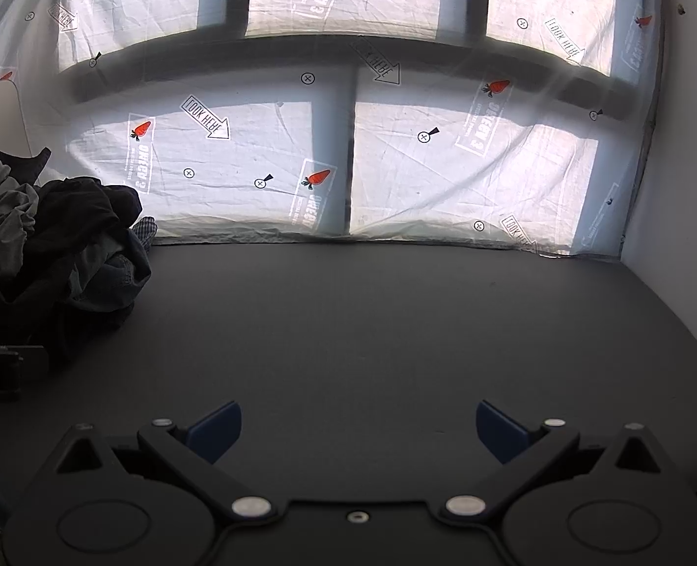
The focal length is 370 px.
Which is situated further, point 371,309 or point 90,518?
point 371,309

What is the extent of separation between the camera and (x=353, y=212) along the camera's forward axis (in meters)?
0.904

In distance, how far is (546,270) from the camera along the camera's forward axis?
86.0 centimetres

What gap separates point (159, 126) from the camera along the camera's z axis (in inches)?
30.11

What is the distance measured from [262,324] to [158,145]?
574 millimetres

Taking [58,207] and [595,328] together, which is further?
[595,328]

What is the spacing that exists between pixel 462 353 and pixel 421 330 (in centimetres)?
8.8

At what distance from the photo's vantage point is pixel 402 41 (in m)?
0.682

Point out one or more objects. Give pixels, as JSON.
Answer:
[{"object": "white wall", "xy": [688, 167]}]

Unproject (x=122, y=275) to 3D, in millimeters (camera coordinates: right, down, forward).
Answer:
(-419, -22, 582)

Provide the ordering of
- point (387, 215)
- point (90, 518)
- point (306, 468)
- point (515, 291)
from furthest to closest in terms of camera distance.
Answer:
point (387, 215)
point (515, 291)
point (306, 468)
point (90, 518)

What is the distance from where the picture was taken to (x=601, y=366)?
0.542 metres

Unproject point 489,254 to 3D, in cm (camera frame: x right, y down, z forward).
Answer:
(37.6, -8.1, 92.4)

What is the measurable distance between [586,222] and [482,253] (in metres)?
0.354

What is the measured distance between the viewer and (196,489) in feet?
0.189

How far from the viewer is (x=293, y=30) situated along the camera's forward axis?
66.8 cm

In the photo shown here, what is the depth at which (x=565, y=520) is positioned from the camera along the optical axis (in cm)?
4.3

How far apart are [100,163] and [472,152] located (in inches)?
38.59
